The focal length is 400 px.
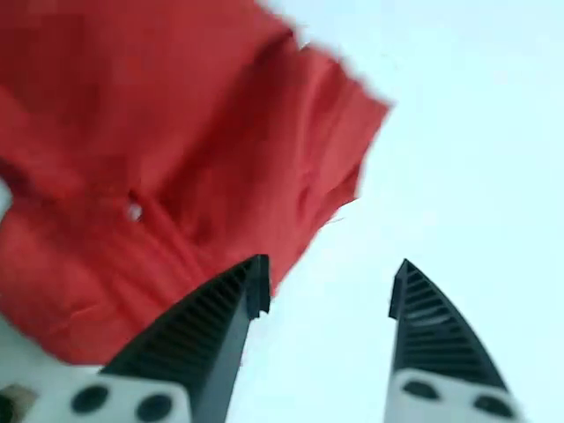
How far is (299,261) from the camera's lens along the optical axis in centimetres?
23.4

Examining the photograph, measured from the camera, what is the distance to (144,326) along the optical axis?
20.3 cm

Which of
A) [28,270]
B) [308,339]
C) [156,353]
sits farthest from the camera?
[308,339]

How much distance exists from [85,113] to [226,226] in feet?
0.288

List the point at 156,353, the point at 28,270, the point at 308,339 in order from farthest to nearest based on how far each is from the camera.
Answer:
the point at 308,339
the point at 28,270
the point at 156,353

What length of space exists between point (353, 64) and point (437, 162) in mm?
85

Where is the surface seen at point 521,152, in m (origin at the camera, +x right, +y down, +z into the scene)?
(0.165, -0.042, 0.286)

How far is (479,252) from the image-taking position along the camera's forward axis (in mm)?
279

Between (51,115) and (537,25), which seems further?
(537,25)

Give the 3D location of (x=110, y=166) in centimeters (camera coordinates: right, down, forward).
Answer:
(-8.9, -2.2, 19.7)

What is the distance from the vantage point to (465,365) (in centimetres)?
8.3

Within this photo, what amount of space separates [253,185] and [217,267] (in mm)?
49

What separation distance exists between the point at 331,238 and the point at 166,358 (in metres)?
0.164

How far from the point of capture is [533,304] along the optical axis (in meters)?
0.298

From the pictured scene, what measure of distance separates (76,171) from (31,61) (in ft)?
0.174

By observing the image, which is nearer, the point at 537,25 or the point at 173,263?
the point at 173,263

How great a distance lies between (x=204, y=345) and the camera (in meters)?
0.090

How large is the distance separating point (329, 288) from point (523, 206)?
0.530 ft

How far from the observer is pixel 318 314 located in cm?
24.0

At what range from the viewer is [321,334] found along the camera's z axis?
0.241 metres

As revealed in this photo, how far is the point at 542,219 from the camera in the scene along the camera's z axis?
0.297m

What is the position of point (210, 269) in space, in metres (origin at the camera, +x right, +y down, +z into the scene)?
(-0.043, 0.031, 0.215)
